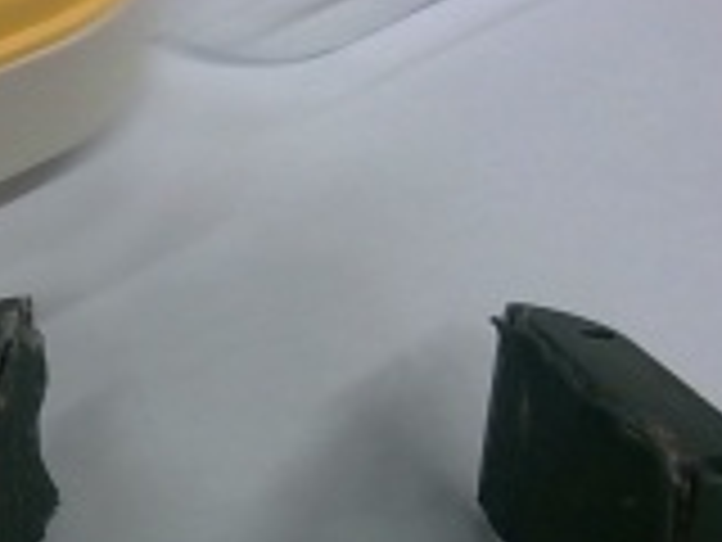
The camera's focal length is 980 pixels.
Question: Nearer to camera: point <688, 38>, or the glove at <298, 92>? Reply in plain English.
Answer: I can't find the glove in this picture.

Question: how far away is point <56, 395> from the camera in this shot
Measure in millimetres. Reply in plain English.
Answer: Around 110mm.

